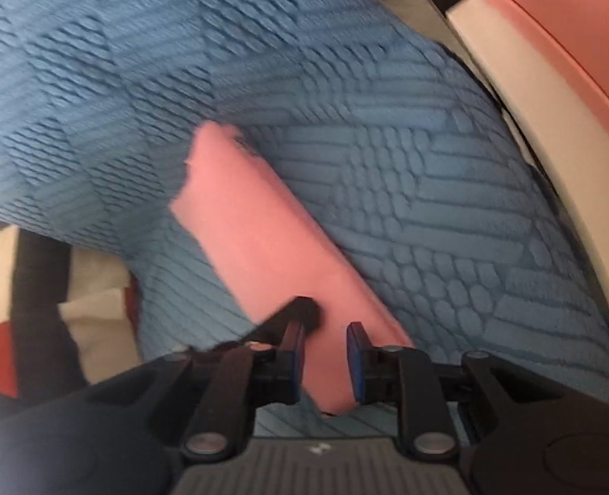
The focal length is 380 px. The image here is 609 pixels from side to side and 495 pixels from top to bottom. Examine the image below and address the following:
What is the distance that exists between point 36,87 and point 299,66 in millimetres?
178

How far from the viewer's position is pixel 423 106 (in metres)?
0.181

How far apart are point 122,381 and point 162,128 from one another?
0.750 ft

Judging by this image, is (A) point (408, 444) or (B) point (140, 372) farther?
(B) point (140, 372)

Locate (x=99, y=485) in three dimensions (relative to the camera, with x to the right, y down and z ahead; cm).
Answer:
(-3.1, 3.6, 4.4)

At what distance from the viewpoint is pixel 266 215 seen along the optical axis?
0.697ft

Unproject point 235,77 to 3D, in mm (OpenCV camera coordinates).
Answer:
(-45, -108, 226)

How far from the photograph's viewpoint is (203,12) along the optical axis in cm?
18.1

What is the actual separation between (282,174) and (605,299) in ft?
0.663

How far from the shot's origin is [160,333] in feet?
1.087

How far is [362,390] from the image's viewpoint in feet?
0.297

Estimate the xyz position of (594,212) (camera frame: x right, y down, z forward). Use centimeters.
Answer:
(12.0, -1.3, 12.7)

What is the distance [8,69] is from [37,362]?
25.5 cm

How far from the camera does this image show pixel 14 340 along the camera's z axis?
0.937 feet

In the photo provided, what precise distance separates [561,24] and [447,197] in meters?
0.094

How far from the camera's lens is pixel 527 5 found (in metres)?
0.119

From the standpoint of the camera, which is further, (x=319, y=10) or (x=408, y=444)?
(x=319, y=10)

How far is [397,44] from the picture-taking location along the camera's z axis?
0.192m

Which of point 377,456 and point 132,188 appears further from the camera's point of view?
point 132,188

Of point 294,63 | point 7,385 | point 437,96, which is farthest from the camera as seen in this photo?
point 7,385

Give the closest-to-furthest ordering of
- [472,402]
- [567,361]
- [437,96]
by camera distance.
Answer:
[472,402] < [567,361] < [437,96]

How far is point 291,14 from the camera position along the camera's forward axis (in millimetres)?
186

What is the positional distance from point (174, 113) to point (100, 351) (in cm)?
24.2
